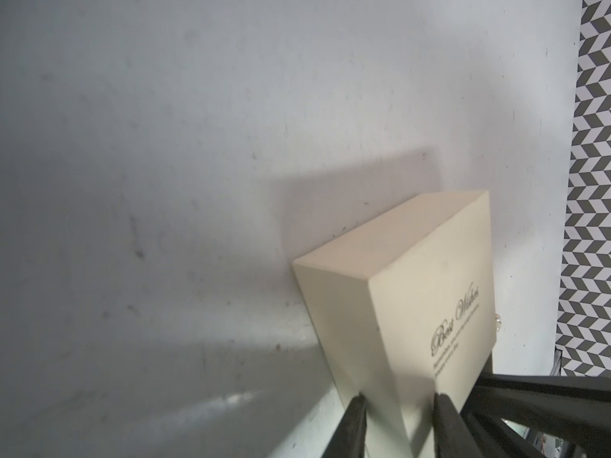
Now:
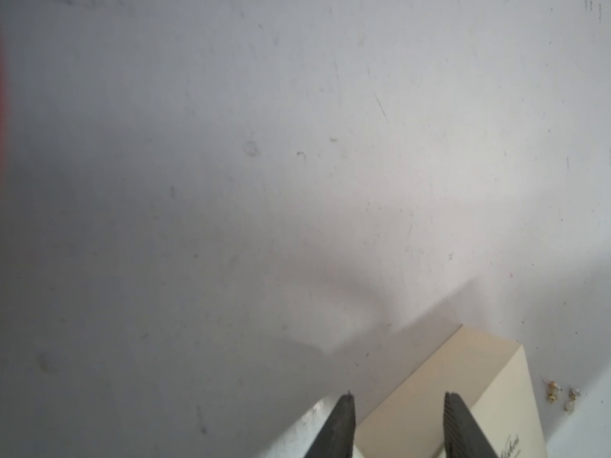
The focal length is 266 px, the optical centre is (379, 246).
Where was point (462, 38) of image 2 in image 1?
out of view
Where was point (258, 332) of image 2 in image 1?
[227, 147]
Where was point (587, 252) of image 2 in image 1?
[518, 202]
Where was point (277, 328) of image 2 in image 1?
[251, 153]
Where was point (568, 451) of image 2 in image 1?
hidden
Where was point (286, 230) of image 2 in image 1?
[266, 32]
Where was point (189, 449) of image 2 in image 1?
[123, 272]
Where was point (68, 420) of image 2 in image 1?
out of view
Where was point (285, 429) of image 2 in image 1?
[254, 283]
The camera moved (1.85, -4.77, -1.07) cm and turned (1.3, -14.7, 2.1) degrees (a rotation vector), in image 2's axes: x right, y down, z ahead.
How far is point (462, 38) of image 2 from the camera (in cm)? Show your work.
In image 1: out of view, so can't triangulate
Depth ≈ 13.7 cm
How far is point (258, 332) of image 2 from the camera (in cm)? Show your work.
In image 1: (227, 147)
Lens distortion: small
With the camera's turn undone = (227, 147) rotated by (-1.3, 14.7, -2.1) degrees = (305, 167)
Parallax in y = 167 − 332 = -165 px
Pixels from centre = 167 − 246 = -79 px
Depth = (focal length × move down − pixels from centre × move ahead) / parallax = (266 × (-4.77) − (-79) × (-1.07)) / (-165) = (-1268.82 − 84.53) / (-165) = -1353.35 / (-165) = 8.2 cm
